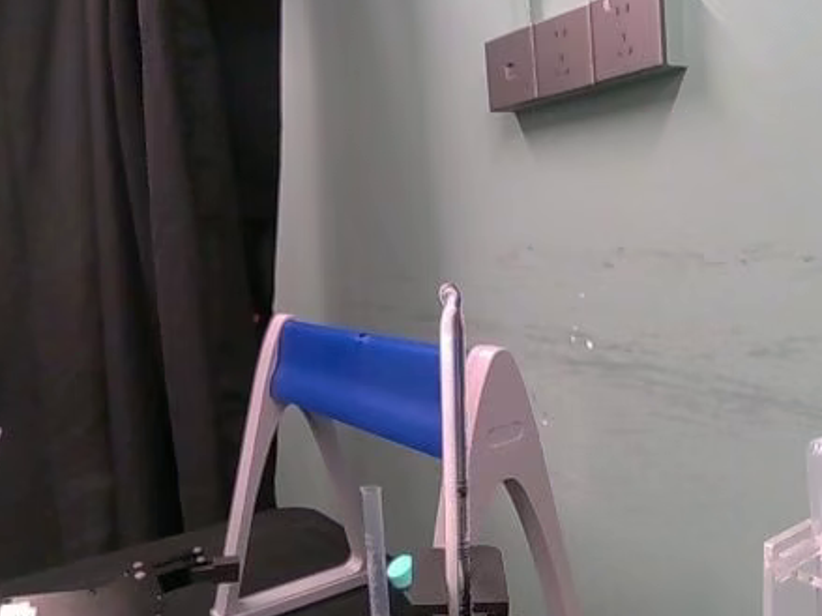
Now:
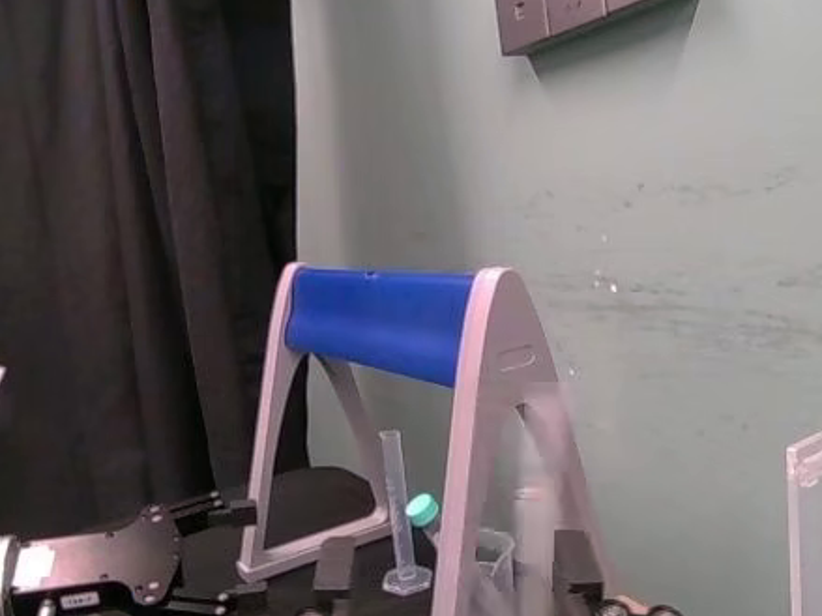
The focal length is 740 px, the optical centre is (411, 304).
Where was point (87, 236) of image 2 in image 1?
[64, 262]
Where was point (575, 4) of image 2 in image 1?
[564, 70]
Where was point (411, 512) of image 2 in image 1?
[391, 573]
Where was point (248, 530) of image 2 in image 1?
[226, 584]
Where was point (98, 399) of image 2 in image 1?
[66, 427]
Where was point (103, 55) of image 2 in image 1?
[93, 84]
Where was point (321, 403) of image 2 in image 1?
[290, 438]
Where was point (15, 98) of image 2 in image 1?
out of view
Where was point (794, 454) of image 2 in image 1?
[771, 549]
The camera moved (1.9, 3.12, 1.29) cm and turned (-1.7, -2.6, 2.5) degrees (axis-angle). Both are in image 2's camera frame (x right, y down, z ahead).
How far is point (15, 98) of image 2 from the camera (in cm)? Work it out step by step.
In image 1: out of view, so can't triangulate
Estimated depth ≈ 115.9 cm
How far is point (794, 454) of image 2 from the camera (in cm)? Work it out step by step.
In image 1: (771, 549)
Lens distortion: small
Without the rotation = (771, 549) rotated by (1.7, 2.6, -2.5) degrees = (820, 514)
Shift in y = 514 - 454 = 60 px
Pixels from centre = 514 - 304 = 210 px
Depth = (focal length · move down - pixels from centre · move ahead) / shift = (740 · 3.12 - 210 · 1.29) / 60 = (2308.8 - 270.9) / 60 = 2037.9 / 60 = 34.0 cm
